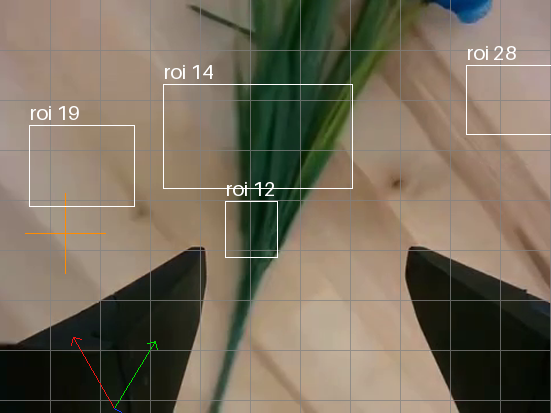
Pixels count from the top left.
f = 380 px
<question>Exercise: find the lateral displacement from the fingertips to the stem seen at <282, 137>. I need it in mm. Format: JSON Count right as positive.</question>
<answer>{"right_mm": -9}</answer>
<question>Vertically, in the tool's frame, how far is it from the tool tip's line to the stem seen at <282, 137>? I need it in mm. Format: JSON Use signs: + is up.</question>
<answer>{"up_mm": 27}</answer>
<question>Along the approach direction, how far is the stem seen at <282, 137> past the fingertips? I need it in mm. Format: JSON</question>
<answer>{"answer_mm": 60}</answer>
